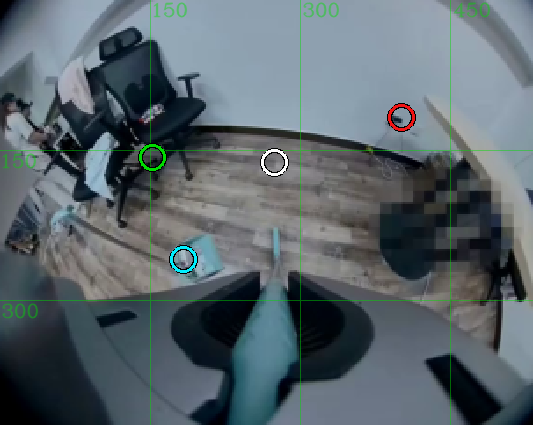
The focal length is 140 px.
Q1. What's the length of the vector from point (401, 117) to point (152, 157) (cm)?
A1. approx 231.4 cm

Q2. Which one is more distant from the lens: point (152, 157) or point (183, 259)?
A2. Point (152, 157), by depth.

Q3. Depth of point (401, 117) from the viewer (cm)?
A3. Roughly 70.5 cm.

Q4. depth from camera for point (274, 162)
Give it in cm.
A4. 110.0 cm from the camera.

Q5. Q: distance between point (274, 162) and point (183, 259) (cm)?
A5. Looks like 90.9 cm.

